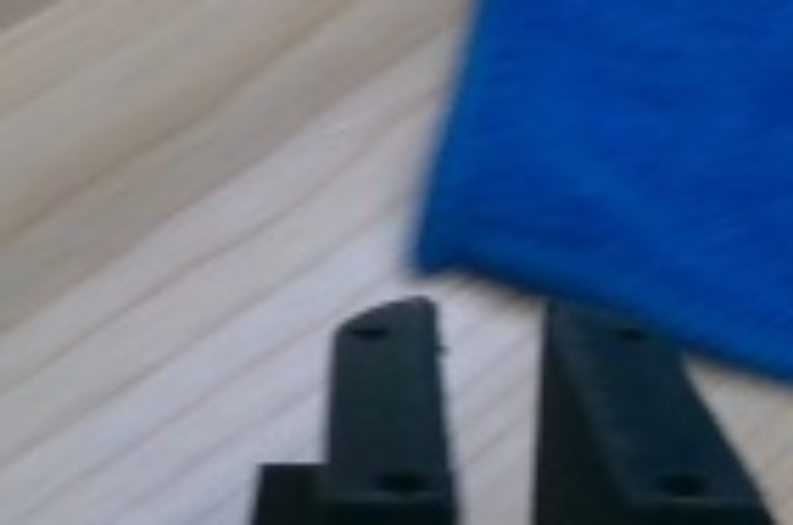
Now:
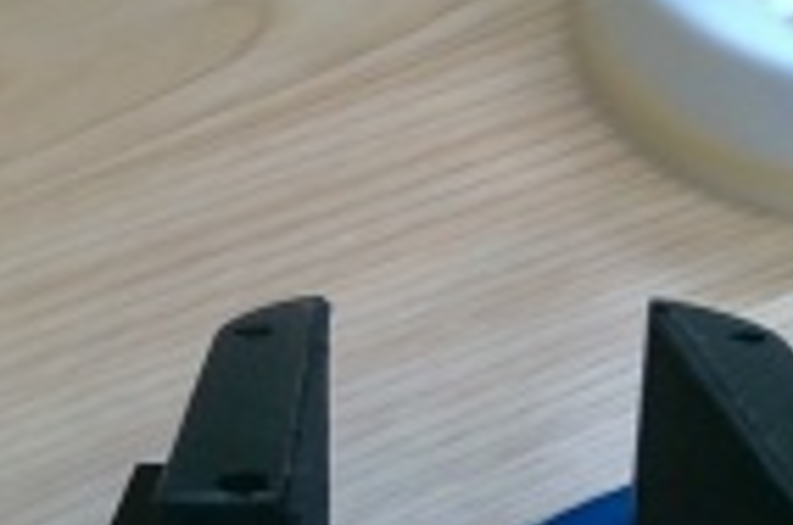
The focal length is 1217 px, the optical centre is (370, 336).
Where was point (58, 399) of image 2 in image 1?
out of view
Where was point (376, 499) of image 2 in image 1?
out of view
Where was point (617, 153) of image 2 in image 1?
out of view
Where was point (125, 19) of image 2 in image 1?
out of view
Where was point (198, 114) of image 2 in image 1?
out of view
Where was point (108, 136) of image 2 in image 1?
out of view
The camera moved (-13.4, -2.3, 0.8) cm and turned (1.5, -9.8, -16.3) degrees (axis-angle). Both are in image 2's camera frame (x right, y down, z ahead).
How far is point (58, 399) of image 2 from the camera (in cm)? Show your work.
Same point in image 1: out of view, so can't triangulate
Estimated depth ≈ 14.5 cm
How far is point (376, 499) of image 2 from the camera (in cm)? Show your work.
Same point in image 1: out of view, so can't triangulate
Estimated depth ≈ 14.0 cm
